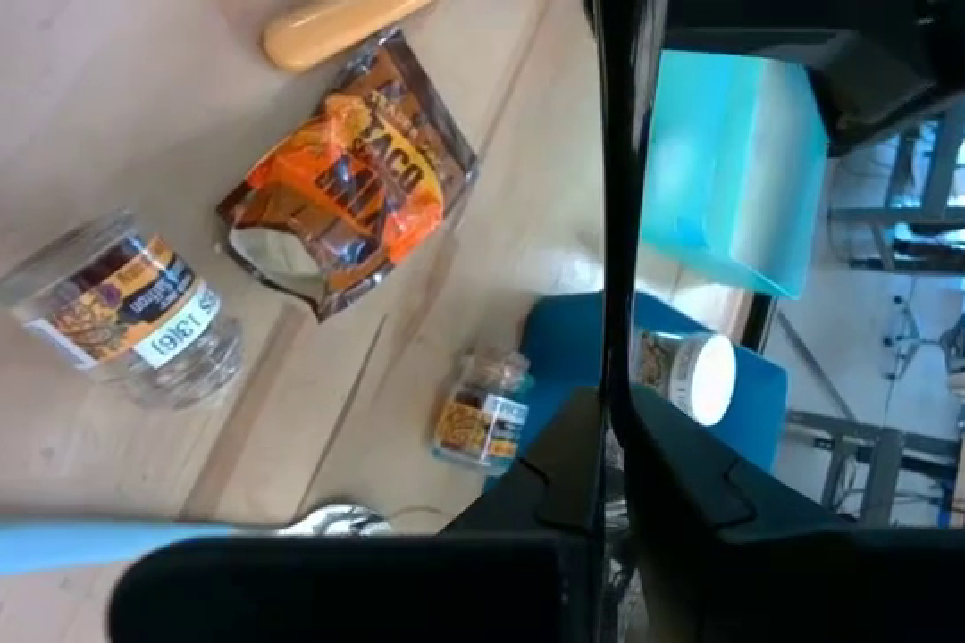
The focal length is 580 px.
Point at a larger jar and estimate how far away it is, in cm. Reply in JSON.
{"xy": [131, 313], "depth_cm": 16.0}
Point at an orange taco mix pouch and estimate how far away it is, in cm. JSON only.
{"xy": [347, 179], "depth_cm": 22.8}
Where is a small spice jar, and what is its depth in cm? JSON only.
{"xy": [481, 409], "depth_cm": 27.3}
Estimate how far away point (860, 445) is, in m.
3.019
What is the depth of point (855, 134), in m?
0.162
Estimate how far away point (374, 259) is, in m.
0.226
